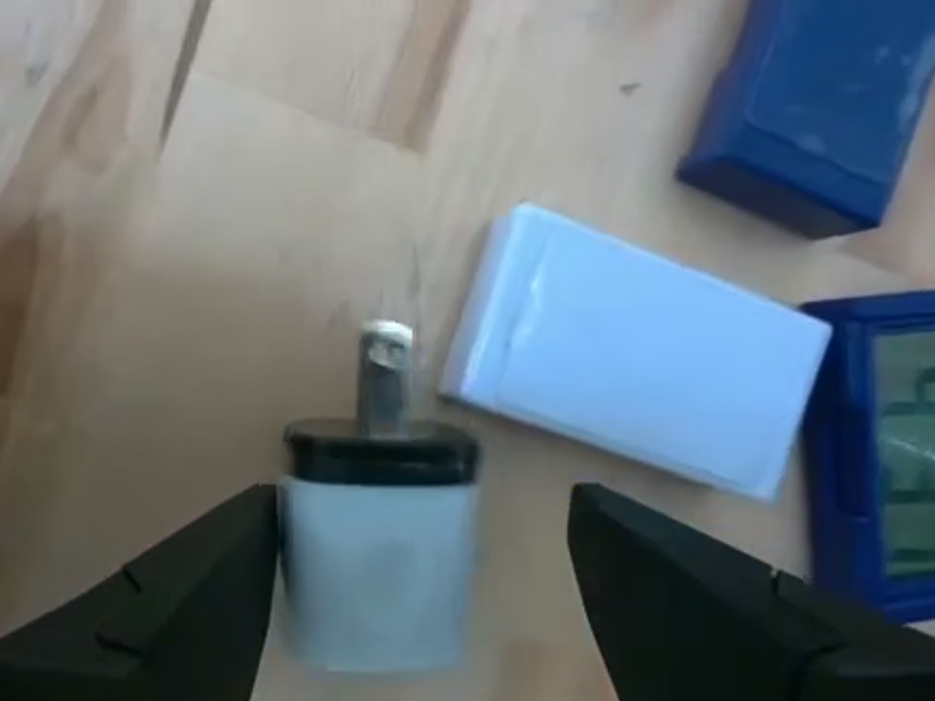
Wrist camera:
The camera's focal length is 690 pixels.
Relative to my fingers, the blue block @ (797, 151) is on my right.
For the fingertips to be even with the blue block @ (797, 151), the arm must advance 29 millimetres.
Straight-line range from the fingertips to the blue clock: 94 millimetres.
The Euclidean distance from the gripper fingertips to the white box @ (619, 349) is 41 millimetres.
